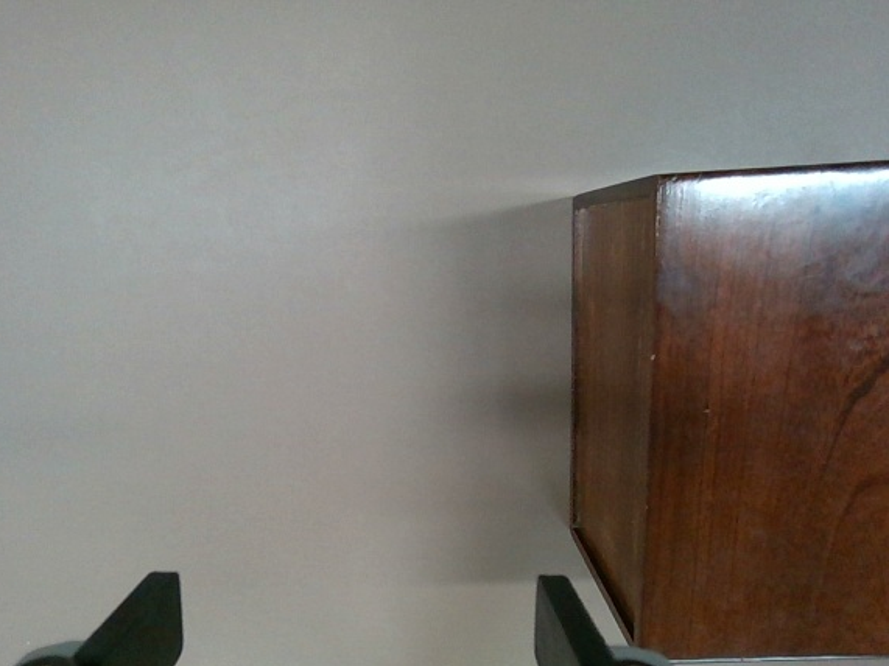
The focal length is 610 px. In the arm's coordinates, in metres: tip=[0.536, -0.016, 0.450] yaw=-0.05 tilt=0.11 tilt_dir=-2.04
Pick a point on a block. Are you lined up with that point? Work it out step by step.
Block: pixel (730, 458)
Spot straight below the gripper: (406, 355)
Offset right in the picture ≈ 0.225 m
Offset up in the picture ≈ -0.042 m
Picture right, in the arm's axes = (cos(yaw), sin(yaw)) = (cos(-0.05), sin(-0.05)) = (0.999, -0.050)
Picture up, in the arm's axes = (-sin(yaw), cos(yaw)) = (0.050, 0.999)
Move = offset right × picture right + offset up × picture up = 0.225 × (0.999, -0.050) + (-0.042) × (0.050, 0.999) = (0.223, -0.053) m
Target = tip + move = (0.536, -0.016) + (0.223, -0.053) = (0.759, -0.069) m
Length of the move = √(0.223² + (-0.053)²) = 0.229 m
Lined up (within 0.02 m)? 0.229 ≥ 0.02, so no
